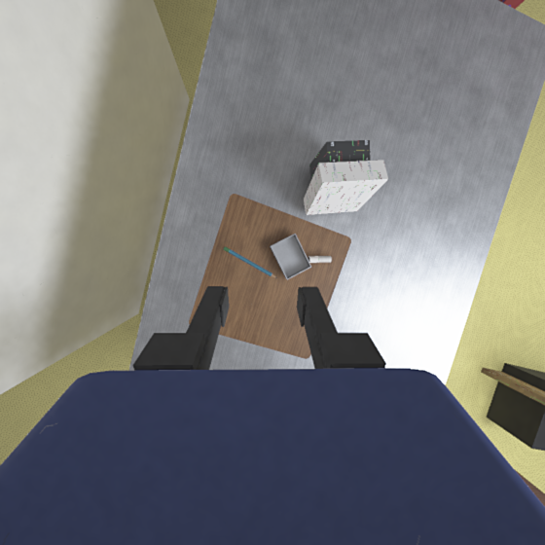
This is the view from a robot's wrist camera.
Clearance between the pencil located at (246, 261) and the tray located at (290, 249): 1.7 centimeters
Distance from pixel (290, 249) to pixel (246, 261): 10.1 centimeters
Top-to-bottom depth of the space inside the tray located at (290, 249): 1.6 centimeters
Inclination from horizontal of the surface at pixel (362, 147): 0 deg
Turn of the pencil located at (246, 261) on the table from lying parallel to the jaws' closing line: 29 deg
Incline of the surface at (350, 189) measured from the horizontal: 73 deg
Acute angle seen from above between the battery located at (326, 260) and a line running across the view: 1 deg
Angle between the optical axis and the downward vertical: 9 deg
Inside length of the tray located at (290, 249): 7.8 centimeters
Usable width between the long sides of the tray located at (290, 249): 5.8 centimeters
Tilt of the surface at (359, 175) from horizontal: 15 deg
